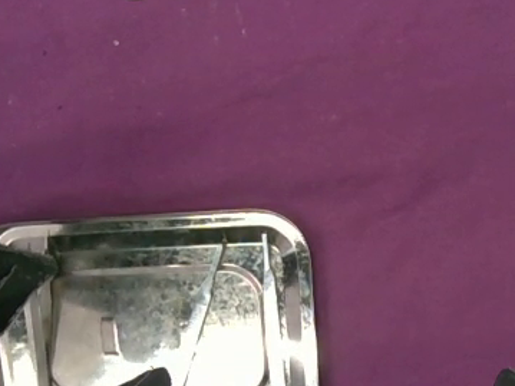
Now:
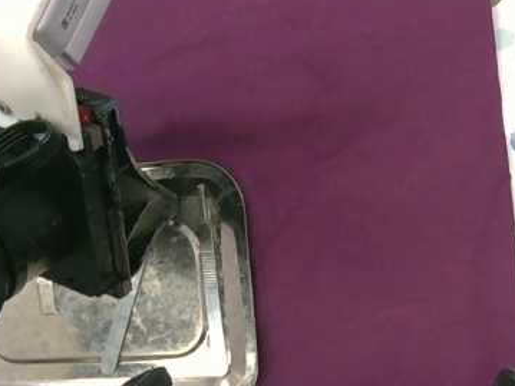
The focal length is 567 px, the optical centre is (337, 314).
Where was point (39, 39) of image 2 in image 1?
moved
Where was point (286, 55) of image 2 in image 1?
[357, 107]
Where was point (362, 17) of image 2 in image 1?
[437, 72]
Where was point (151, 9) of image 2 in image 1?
[221, 56]
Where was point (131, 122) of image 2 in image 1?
[198, 168]
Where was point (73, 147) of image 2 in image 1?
moved
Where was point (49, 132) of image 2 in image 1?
moved
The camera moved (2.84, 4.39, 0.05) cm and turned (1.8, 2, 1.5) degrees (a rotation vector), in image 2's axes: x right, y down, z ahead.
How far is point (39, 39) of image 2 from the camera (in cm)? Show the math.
In image 1: it moved, so can't triangulate
Depth by eye ≈ 19.6 cm
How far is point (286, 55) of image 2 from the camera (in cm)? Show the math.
In image 1: (357, 107)
Lens distortion: small
With the camera's turn undone = (357, 107) rotated by (-1.8, -2, -1.5) degrees = (332, 127)
Disparity in y = 127 − 55 = 72 px
Pixels from centre = 127 − 314 = -187 px
Depth = (focal length × move down − pixels from centre × move ahead) / disparity = (567 × 4.39 − (-187) × 0.05) / 72 = (2489.13 − (-9.35)) / 72 = 2498.48 / 72 = 34.7 cm
